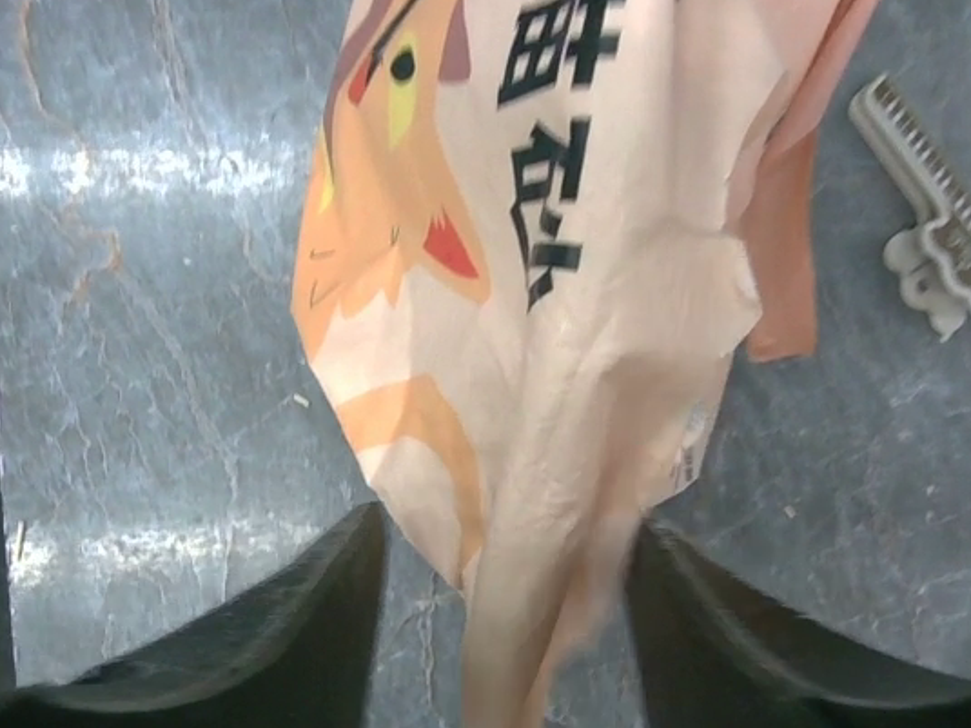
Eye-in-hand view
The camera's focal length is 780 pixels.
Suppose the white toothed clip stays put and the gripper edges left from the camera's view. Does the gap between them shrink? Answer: no
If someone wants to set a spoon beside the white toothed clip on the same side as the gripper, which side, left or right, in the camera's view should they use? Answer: left
